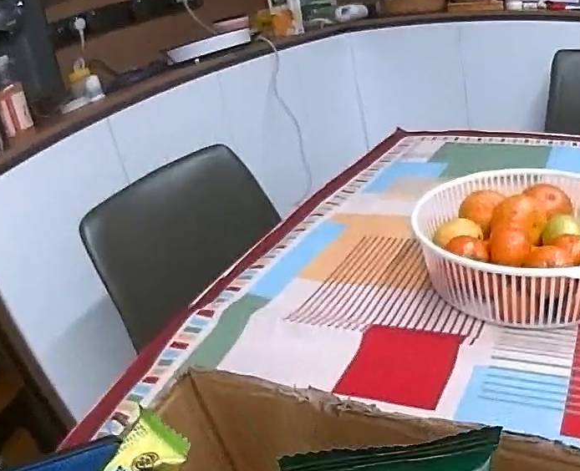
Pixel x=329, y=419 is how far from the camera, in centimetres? 21.1 cm.
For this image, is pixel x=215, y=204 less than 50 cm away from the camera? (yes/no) No.
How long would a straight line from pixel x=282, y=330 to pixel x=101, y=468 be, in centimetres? 39.0 cm.
